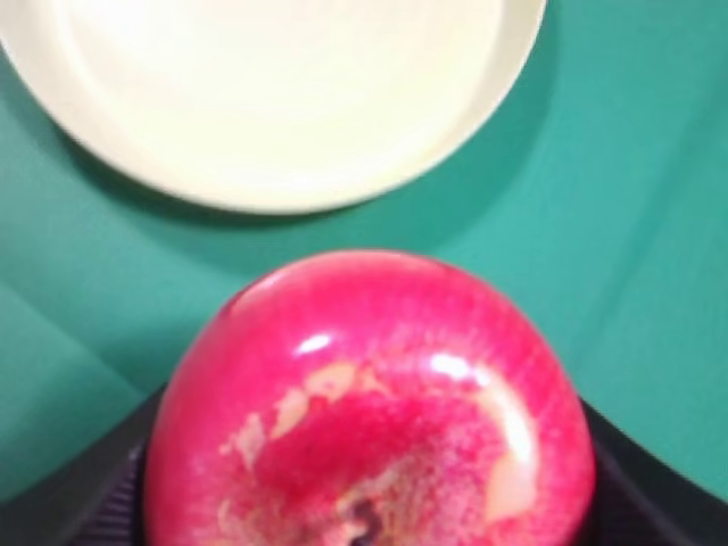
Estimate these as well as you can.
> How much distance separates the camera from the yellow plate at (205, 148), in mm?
207 millimetres
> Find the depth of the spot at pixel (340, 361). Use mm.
75 millimetres
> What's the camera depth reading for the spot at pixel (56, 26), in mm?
204 millimetres
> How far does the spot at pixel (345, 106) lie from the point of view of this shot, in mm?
216 millimetres
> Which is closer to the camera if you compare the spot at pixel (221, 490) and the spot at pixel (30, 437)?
The spot at pixel (221, 490)
